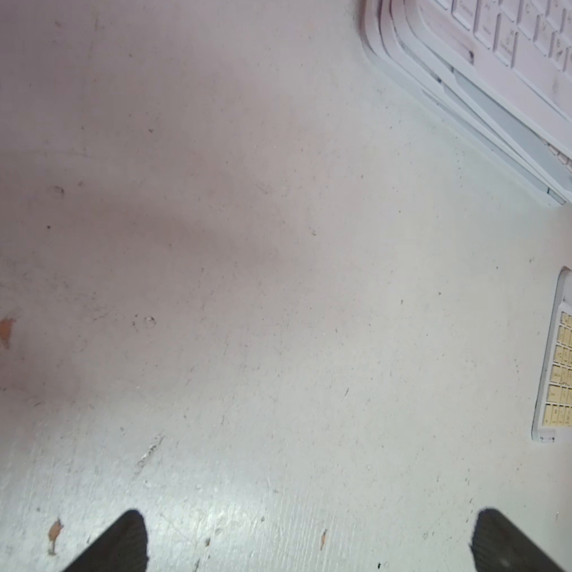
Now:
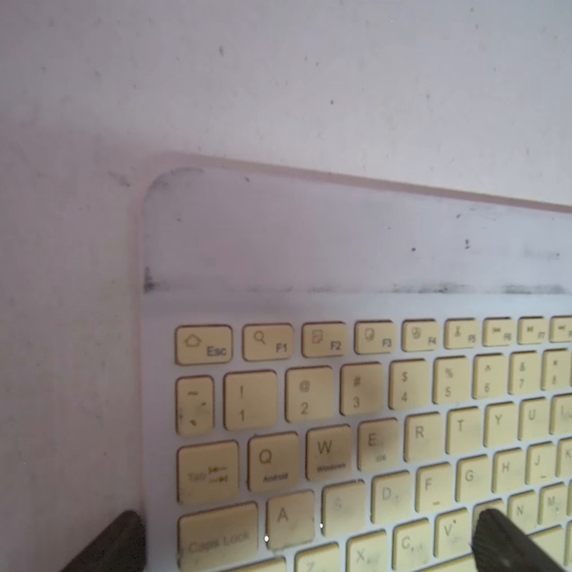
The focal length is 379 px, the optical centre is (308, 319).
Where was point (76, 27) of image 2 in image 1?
[312, 157]
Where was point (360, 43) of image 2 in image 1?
[415, 187]
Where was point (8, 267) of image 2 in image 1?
[263, 268]
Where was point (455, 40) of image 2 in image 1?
[452, 194]
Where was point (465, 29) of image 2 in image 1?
[456, 189]
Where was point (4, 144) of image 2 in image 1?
[274, 207]
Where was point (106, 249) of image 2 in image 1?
[301, 267]
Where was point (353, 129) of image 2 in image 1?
[406, 229]
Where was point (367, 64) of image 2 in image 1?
[416, 198]
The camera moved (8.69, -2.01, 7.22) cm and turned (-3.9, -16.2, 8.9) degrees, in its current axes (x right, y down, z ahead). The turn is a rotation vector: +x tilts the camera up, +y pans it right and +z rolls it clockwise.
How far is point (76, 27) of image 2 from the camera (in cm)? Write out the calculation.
Same point in image 1: (312, 157)
Lens distortion: small, but non-square pixels can throw off triangulation
Estimated depth ≈ 8.3 cm
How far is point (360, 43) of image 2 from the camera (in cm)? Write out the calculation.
Same point in image 1: (415, 187)
Lens distortion: small, but non-square pixels can throw off triangulation
Estimated depth ≈ 10.7 cm
